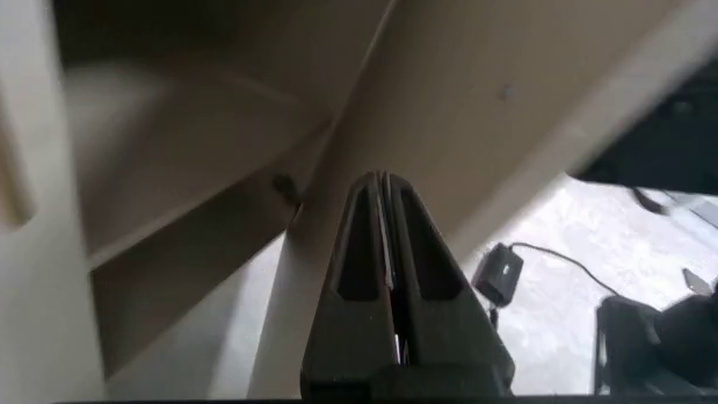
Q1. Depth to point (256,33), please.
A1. 0.535m

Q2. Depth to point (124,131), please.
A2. 0.399m

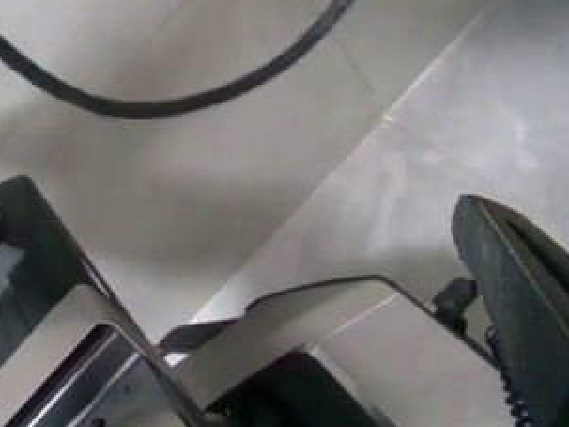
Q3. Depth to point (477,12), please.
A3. 0.951m

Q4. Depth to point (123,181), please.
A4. 0.798m

